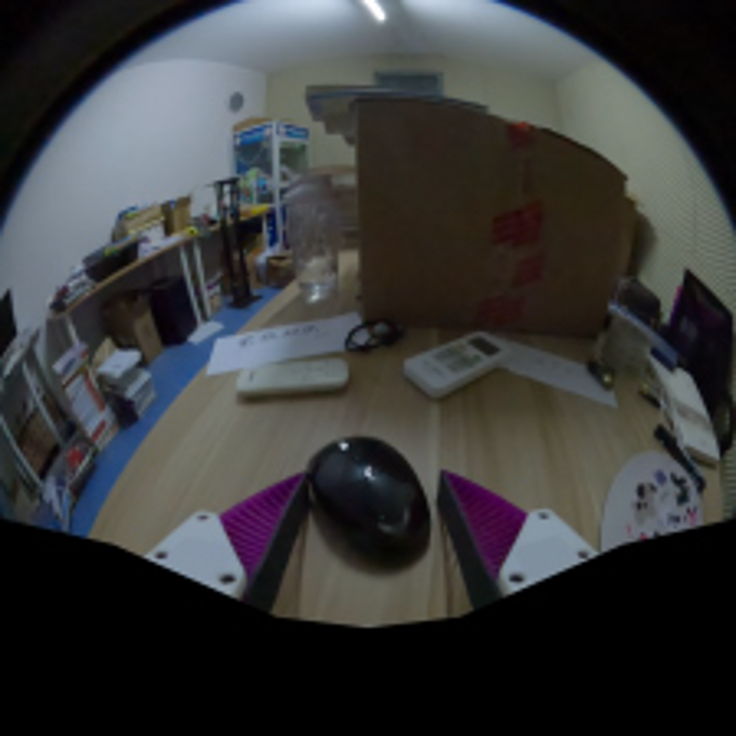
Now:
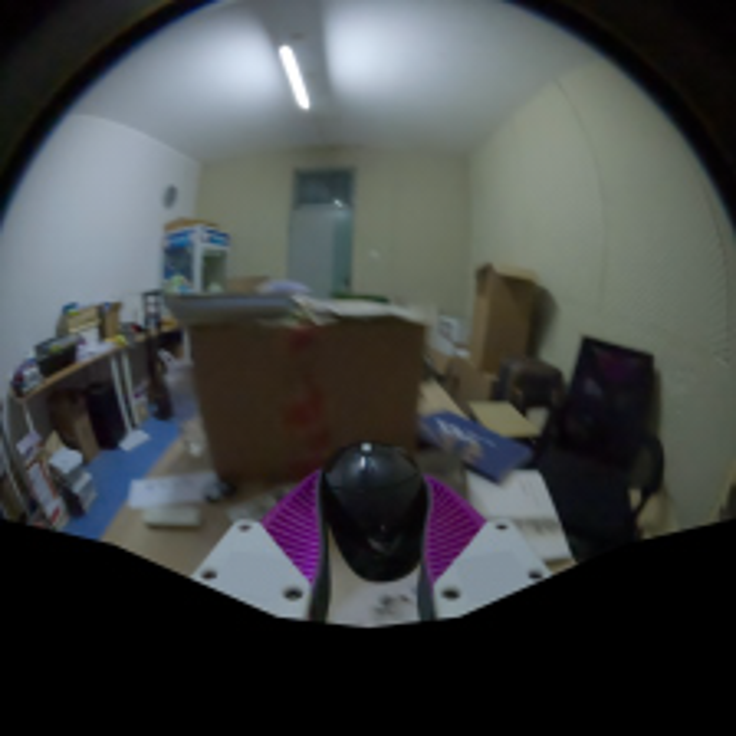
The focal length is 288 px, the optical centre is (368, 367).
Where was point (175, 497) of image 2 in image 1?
[294, 351]
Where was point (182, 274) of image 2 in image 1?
[257, 167]
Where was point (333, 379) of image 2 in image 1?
[552, 193]
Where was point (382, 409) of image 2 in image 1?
[592, 247]
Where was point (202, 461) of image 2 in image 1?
[329, 307]
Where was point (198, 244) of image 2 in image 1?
[275, 138]
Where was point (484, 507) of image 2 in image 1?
[672, 390]
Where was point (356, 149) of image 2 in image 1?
[439, 57]
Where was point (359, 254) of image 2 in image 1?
hidden
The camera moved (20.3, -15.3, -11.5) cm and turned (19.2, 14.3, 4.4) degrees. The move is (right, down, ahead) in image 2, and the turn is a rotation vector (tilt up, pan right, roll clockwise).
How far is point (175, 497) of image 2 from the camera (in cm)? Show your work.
Same point in image 1: (294, 351)
Lens distortion: too large to triangulate
Depth by eye ≈ 42.3 cm
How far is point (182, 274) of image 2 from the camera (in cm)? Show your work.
Same point in image 1: (257, 167)
Lens distortion: too large to triangulate
Depth by eye ≈ 289.0 cm
